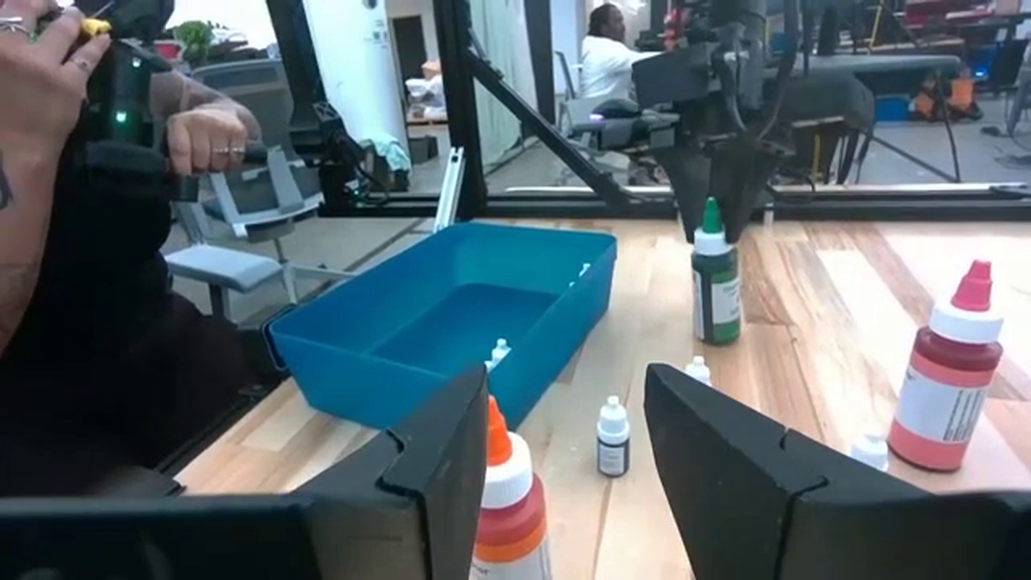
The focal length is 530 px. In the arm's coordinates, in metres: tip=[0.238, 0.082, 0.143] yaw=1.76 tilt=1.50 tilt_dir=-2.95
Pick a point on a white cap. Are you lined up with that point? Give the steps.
White cap: at (875, 451)
Spot straight below the gripper: below the image
Offset right in the image ≈ 0.168 m
Offset up in the image ≈ 0.113 m
Image right, in the arm's axes = (cos(yaw), sin(yaw)) = (cos(1.76), sin(1.76)) = (-0.188, 0.982)
Image up, in the arm's axes = (-sin(yaw), cos(yaw)) = (-0.982, -0.188)
Move = offset right * image right + offset up * image up = 0.168 * (-0.188, 0.982) + 0.113 * (-0.982, -0.188) = (-0.143, 0.144) m
Goal = tip + move = (0.238, 0.082) + (-0.143, 0.144) = (0.095, 0.226) m
Distance to move = sqrt((-0.143)^2 + 0.144^2) = 0.203 m
Lined up (within 0.02 m)? 0.203 >= 0.02, so no
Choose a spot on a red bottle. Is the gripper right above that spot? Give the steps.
Red bottle: at (957, 348)
Spot straight below the gripper: below the image
Offset right in the image ≈ 0.211 m
Offset up in the image ≈ 0.134 m
Image right, in the arm's axes = (cos(yaw), sin(yaw)) = (cos(1.76), sin(1.76)) = (-0.188, 0.982)
Image up, in the arm's axes = (-sin(yaw), cos(yaw)) = (-0.982, -0.188)
Move = offset right * image right + offset up * image up = 0.211 * (-0.188, 0.982) + 0.134 * (-0.982, -0.188) = (-0.171, 0.182) m
Goal = tip + move = (0.238, 0.082) + (-0.171, 0.182) = (0.067, 0.264) m
Distance to move = sqrt((-0.171)^2 + 0.182^2) = 0.250 m
Lined up (within 0.02 m)? 0.250 >= 0.02, so no
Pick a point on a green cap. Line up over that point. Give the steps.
Green cap: at (711, 218)
Spot straight below the gripper: below the image
Offset right in the image ≈ 0.132 m
Offset up in the image ≈ 0.281 m
Image right, in the arm's axes = (cos(yaw), sin(yaw)) = (cos(1.76), sin(1.76)) = (-0.188, 0.982)
Image up, in the arm's axes = (-sin(yaw), cos(yaw)) = (-0.982, -0.188)
Move = offset right * image right + offset up * image up = 0.132 * (-0.188, 0.982) + 0.281 * (-0.982, -0.188) = (-0.301, 0.077) m
Goal = tip + move = (0.238, 0.082) + (-0.301, 0.077) = (-0.063, 0.159) m
Distance to move = sqrt((-0.301)^2 + 0.077^2) = 0.311 m
Lined up before moving (within 0.02 m)? 0.311 >= 0.02, so no
